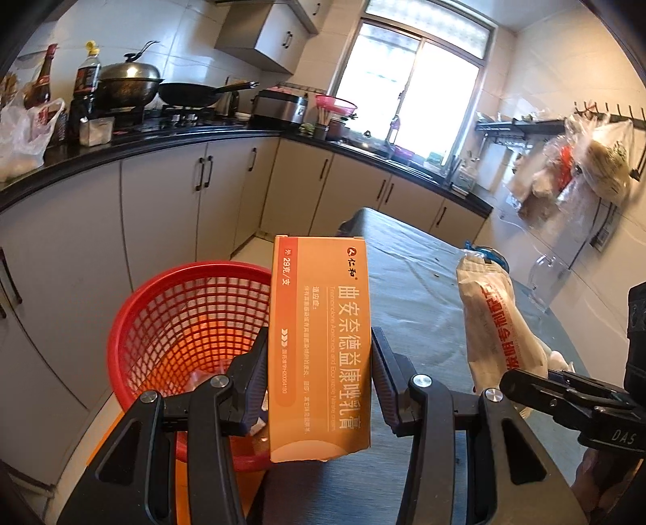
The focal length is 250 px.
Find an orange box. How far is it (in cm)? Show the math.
Pixel: (319, 314)
Edge pixels: (268, 349), (370, 349)
Span in the image = 370 - 268 = 102 px
Physical span ≈ 4.3 cm
Depth = focal length * physical span / span in the image = 250 * 4.3 / 102 = 10.5 cm
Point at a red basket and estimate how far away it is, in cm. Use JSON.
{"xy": [196, 316], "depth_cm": 25.3}
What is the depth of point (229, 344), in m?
0.29
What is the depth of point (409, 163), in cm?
169.4
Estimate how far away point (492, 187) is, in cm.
131.3
